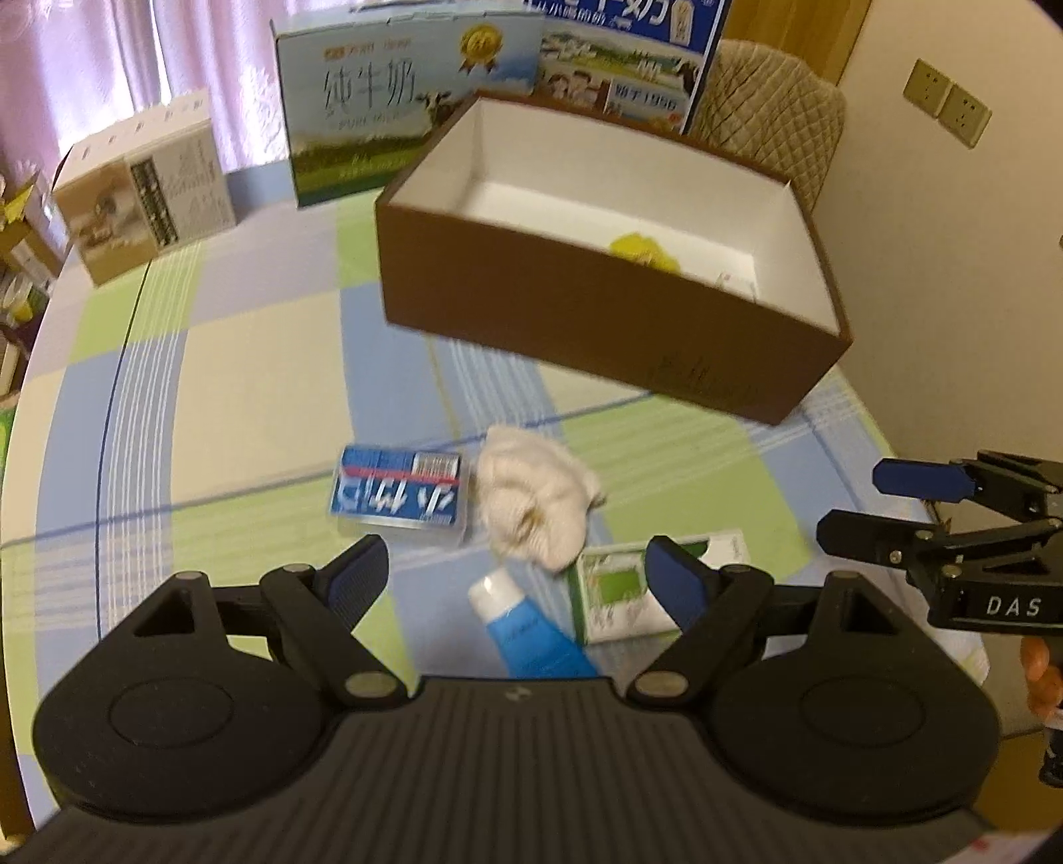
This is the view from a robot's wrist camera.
(1) Give the 3D coordinates of the blue packet relative to the camera origin, in inches, with the axis convention x right, y up, z backward.
Solution: (-2.8, -1.7, -11.2)
(2) so where's the blue tube relative to the camera? x, y, z please, in inches, axes x right, y up, z backward.
Solution: (0.2, -4.5, -10.1)
(3) Give three numbers, x, y, z, in inches: the position of the white cloth wad relative to the camera, with axes x right, y up, z backward.
Solution: (0.3, -1.6, -10.7)
